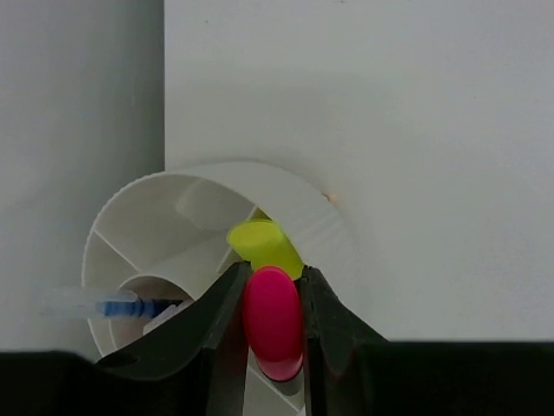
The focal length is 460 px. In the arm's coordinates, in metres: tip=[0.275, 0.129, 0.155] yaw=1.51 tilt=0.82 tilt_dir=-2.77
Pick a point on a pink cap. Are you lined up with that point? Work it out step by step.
Pink cap: at (273, 313)
Spot straight below the gripper: (274, 274)
Gap right in the picture ≈ 0.009 m
Gap up in the picture ≈ -0.006 m
Picture right, in the arm's axes = (cos(yaw), sin(yaw)) = (cos(1.51), sin(1.51)) = (0.061, 0.998)
Picture up, in the arm's axes = (-sin(yaw), cos(yaw)) = (-0.998, 0.061)
Move = gap right × picture right + gap up × picture up = 0.009 × (0.061, 0.998) + (-0.006) × (-0.998, 0.061) = (0.007, 0.009) m
Target = tip + move = (0.275, 0.129) + (0.007, 0.009) = (0.282, 0.138) m
Length of the move = √(0.007² + 0.009²) = 0.011 m
Lined up (within 0.02 m)? 0.011 < 0.02, so yes
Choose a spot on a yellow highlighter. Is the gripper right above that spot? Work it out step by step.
Yellow highlighter: at (258, 241)
Spot straight below the gripper: (274, 274)
Gap right in the picture ≈ -0.026 m
Gap up in the picture ≈ 0.001 m
Picture right, in the arm's axes = (cos(yaw), sin(yaw)) = (cos(1.51), sin(1.51)) = (0.061, 0.998)
Picture up, in the arm's axes = (-sin(yaw), cos(yaw)) = (-0.998, 0.061)
Move = gap right × picture right + gap up × picture up = -0.026 × (0.061, 0.998) + 0.001 × (-0.998, 0.061) = (-0.003, -0.026) m
Target = tip + move = (0.275, 0.129) + (-0.003, -0.026) = (0.272, 0.103) m
Length of the move = √((-0.003)² + (-0.026)²) = 0.026 m
Lined up (within 0.02 m)? 0.026 ≥ 0.02, so no
